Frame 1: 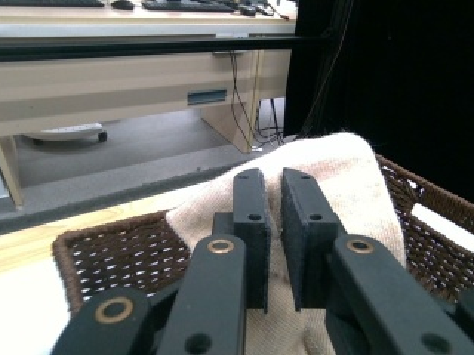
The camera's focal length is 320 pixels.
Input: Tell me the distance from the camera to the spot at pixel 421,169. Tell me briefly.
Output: Close to 1.40m.
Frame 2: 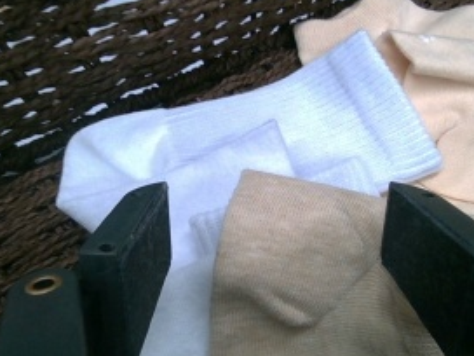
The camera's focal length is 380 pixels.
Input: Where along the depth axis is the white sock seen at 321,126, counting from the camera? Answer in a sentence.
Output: I'd say 0.16m.
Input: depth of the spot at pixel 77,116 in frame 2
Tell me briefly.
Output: About 0.17m.
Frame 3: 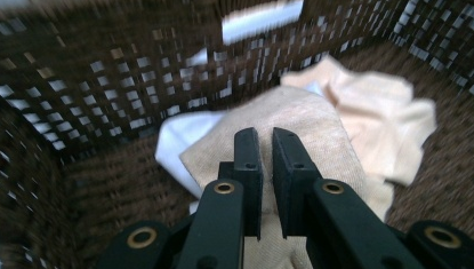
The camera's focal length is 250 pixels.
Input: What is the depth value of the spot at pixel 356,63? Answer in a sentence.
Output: I'd say 0.27m.
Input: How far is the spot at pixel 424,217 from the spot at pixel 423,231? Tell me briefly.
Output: Roughly 0.16m in a straight line.
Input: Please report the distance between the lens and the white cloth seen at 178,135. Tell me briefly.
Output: 0.19m from the camera.
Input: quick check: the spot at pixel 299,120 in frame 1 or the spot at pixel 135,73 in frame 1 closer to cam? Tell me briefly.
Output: Going with the spot at pixel 135,73 in frame 1.
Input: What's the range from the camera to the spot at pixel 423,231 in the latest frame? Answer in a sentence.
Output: The camera is 0.06m from the spot at pixel 423,231 in the latest frame.
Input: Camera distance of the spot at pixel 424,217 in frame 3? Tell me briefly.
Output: Approximately 0.18m.
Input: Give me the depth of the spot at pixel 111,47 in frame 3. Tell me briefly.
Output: Close to 0.15m.
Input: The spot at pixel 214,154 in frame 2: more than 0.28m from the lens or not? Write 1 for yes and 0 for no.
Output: 0
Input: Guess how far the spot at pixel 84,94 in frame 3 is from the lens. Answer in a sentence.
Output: I'd say 0.17m.
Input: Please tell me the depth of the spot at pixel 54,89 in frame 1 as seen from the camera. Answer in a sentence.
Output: The camera is 1.25m from the spot at pixel 54,89 in frame 1.
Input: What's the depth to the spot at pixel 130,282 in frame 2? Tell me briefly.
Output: Looks like 0.07m.
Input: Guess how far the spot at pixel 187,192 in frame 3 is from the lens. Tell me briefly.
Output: 0.19m or so.
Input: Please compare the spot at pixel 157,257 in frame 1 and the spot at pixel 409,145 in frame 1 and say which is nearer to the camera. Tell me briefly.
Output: the spot at pixel 157,257 in frame 1
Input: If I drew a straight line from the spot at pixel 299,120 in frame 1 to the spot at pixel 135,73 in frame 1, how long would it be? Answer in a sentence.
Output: My estimate is 0.88m.
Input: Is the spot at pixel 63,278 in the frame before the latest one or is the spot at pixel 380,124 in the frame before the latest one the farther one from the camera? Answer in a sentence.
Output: I think the spot at pixel 380,124 in the frame before the latest one.
